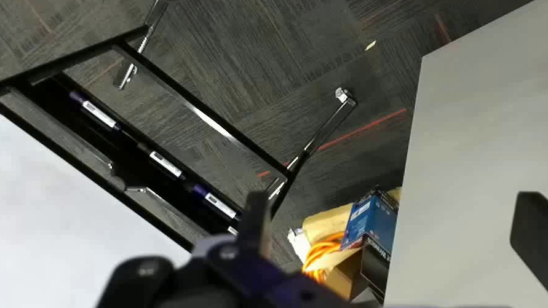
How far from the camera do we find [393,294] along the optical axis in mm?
506

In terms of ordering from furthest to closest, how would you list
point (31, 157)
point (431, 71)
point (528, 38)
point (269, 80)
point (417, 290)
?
1. point (269, 80)
2. point (431, 71)
3. point (528, 38)
4. point (31, 157)
5. point (417, 290)

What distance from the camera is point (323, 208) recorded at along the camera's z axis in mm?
1682

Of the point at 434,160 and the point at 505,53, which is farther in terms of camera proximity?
the point at 505,53

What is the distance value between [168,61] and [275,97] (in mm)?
406

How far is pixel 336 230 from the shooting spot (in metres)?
1.475

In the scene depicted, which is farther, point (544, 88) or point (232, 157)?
point (232, 157)

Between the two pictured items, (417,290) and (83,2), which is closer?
(417,290)

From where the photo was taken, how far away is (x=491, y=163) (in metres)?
0.593

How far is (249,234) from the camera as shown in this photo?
0.420ft

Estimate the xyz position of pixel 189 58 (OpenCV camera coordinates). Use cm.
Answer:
(-28.8, -32.9, 158.2)

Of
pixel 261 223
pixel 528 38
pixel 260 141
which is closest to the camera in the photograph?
pixel 261 223

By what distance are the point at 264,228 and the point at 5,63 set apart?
6.902ft

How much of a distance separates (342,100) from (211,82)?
0.479 m

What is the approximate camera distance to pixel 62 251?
0.727 m

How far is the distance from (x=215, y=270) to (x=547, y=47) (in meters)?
0.857

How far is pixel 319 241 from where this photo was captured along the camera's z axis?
1.456 meters

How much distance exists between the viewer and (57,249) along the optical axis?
2.373ft

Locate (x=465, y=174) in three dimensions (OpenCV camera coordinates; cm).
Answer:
(26.6, 2.9, 60.9)

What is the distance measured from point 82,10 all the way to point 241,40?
0.621m

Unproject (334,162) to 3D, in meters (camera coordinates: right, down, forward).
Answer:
(0.214, 0.030, 1.584)

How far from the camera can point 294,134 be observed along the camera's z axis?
1586 millimetres

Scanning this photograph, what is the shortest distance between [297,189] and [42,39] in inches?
44.31
